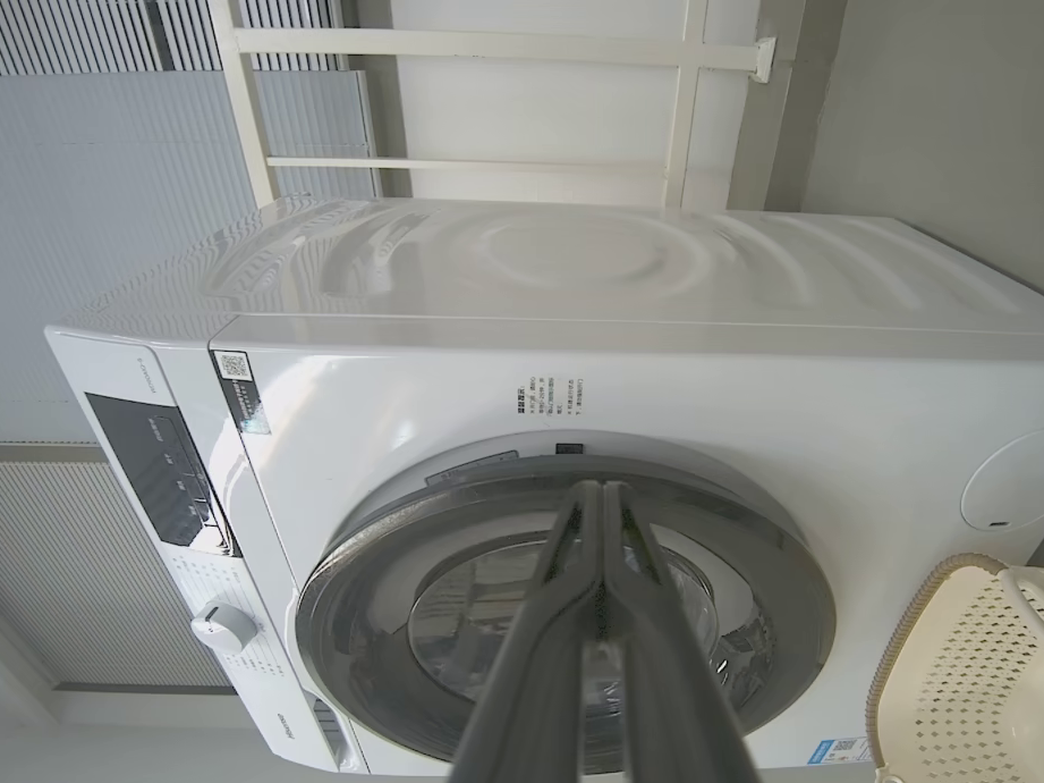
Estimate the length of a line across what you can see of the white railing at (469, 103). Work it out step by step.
Real size ≈ 77.1 cm
Edges: (231, 103), (695, 103)
Size in the image = 695 - 231 = 464 px
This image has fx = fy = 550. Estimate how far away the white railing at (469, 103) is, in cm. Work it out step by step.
Distance = focal length * real size / size in the image = 550 * 77.1 / 464 = 91.4 cm
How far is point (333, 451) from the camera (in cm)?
39.3
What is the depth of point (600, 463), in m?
0.36
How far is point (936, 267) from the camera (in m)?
0.52
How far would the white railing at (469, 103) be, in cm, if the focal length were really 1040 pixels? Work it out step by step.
Distance = focal length * real size / size in the image = 1040 * 77.1 / 464 = 172.8 cm
